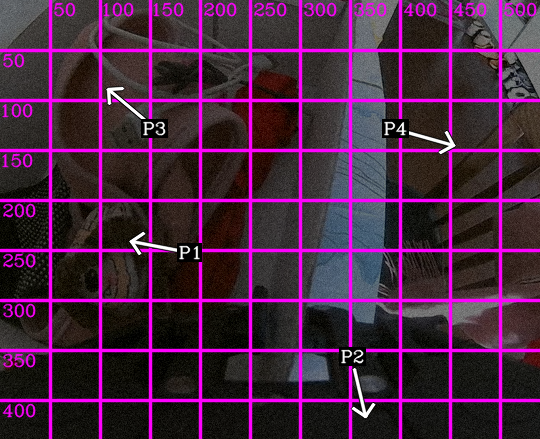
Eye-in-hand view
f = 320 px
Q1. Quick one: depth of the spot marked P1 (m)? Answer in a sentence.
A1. The scene depth at the spot marked P1 is 0.14 m.

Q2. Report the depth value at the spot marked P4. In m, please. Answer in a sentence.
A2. The spot marked P4 is at a depth of 1.26 m.

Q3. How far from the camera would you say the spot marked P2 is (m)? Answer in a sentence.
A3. The distance between the lens and the spot marked P2 is 0.05 m.

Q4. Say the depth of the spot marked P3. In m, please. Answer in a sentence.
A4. From the viewpoint of this photo, the spot marked P3 is 0.13 m away.

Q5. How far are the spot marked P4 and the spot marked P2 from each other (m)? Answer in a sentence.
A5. The vector from the spot marked P4 to the spot marked P2 has a length of 1.52 m.

